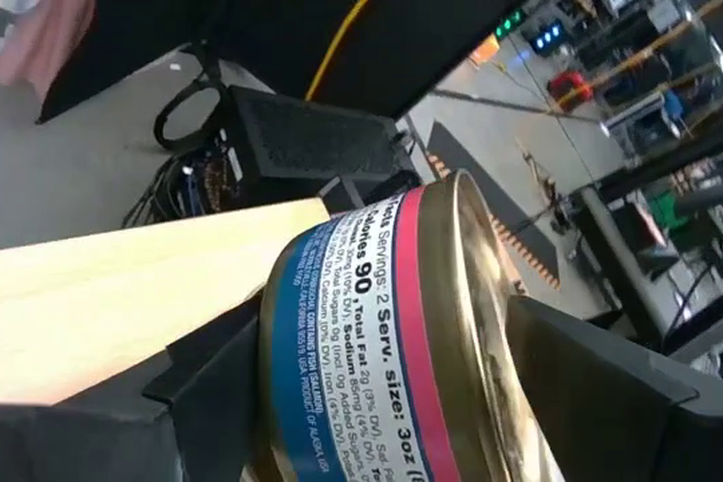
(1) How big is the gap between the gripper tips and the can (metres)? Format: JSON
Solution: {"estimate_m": 0.032}
